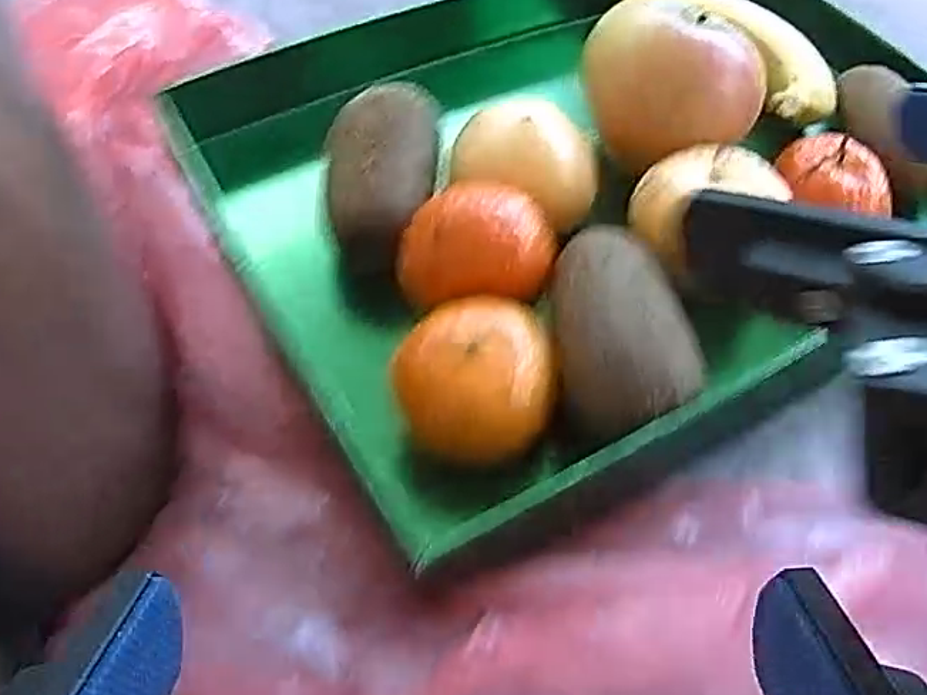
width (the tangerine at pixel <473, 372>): 4.4 centimetres
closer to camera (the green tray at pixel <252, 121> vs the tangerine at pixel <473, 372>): the tangerine
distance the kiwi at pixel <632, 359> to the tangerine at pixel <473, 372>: 4.3 centimetres
